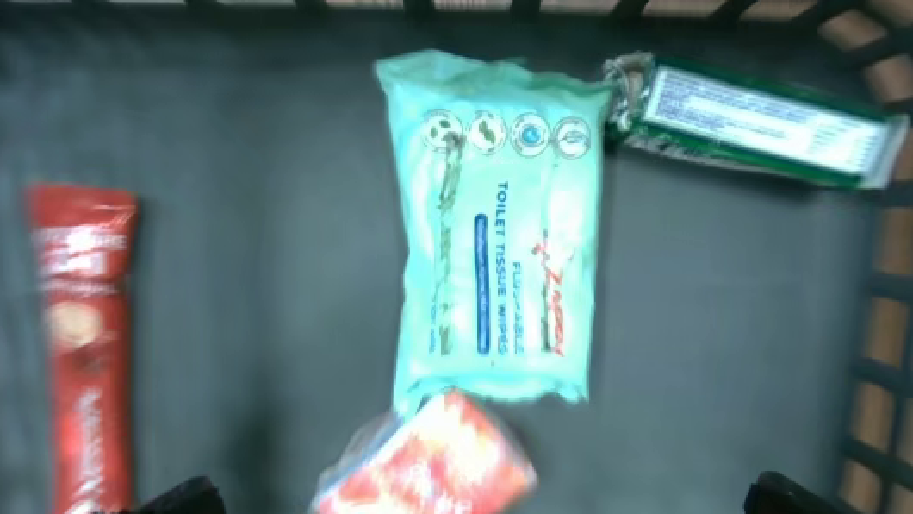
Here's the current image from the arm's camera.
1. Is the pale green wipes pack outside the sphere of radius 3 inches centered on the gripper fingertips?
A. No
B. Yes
B.
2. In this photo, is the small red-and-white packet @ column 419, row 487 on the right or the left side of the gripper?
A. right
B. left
B.
